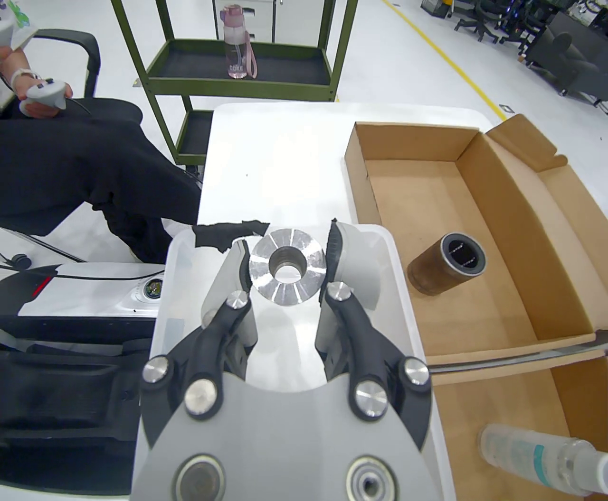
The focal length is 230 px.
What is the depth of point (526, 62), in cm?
223.6
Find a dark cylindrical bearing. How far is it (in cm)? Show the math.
Position in the image: (445, 269)
Edges: (435, 242), (456, 286)
Apparent size = √((456 − 435)² + (286 − 242)²) = 49 px
Real size ≈ 5.1 cm
Depth = focal length × real size / apparent size = 230 × 5.1 / 49 = 23.9 cm
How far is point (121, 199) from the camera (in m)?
0.42
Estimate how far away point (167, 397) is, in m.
0.06
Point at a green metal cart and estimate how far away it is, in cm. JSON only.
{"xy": [241, 89], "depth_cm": 75.1}
